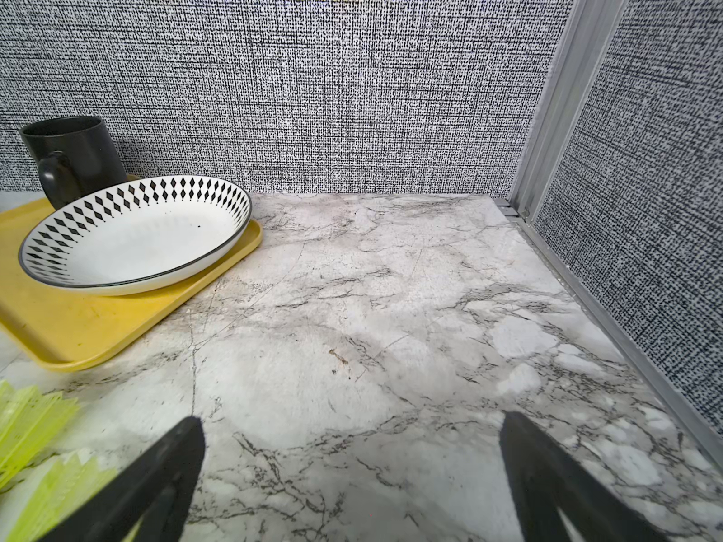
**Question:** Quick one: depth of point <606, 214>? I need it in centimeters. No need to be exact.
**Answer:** 37 cm.

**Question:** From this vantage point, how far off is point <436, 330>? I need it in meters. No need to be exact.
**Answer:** 0.27 m.

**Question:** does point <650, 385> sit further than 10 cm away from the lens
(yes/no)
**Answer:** Yes.

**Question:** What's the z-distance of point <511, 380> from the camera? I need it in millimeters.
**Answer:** 238 mm.

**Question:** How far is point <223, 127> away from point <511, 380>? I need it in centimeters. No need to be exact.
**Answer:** 46 cm.

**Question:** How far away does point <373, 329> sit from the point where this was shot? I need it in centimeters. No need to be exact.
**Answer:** 27 cm.

